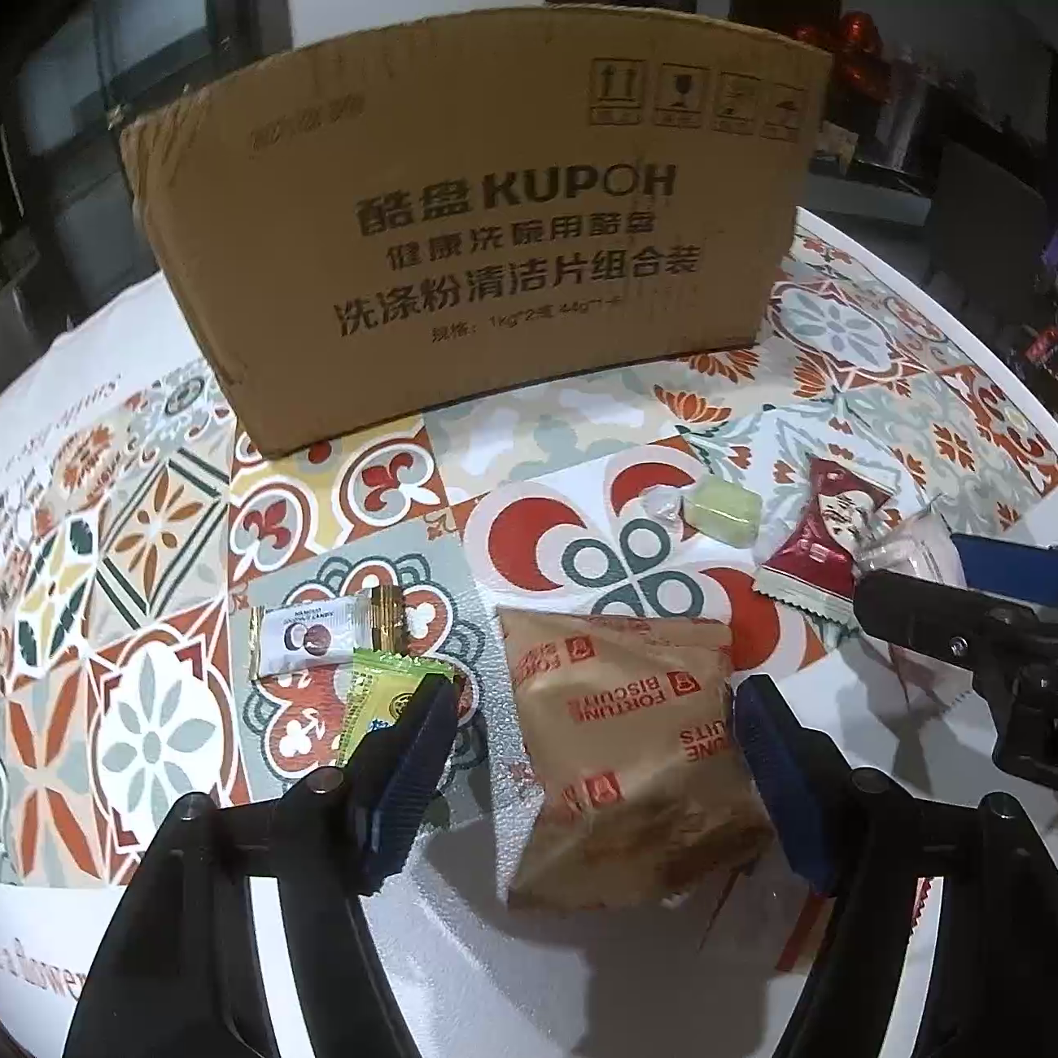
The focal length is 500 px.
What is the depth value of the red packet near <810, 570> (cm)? 14.2
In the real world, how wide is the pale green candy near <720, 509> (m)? 0.027
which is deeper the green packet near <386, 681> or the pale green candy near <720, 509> pale green candy
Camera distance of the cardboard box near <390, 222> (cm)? 11.5
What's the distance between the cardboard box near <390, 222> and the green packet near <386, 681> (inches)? 5.3
